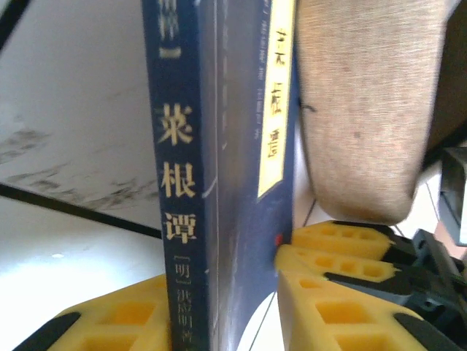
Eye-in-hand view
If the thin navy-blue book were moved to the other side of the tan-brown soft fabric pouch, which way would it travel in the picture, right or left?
Right
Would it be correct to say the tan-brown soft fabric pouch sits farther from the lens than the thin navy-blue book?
Yes
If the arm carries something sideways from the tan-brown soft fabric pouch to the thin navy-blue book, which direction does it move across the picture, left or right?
Left
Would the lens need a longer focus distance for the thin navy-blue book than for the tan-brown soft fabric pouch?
No
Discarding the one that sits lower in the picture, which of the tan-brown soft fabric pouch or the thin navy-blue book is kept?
The tan-brown soft fabric pouch
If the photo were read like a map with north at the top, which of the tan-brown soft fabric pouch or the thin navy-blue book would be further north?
The tan-brown soft fabric pouch
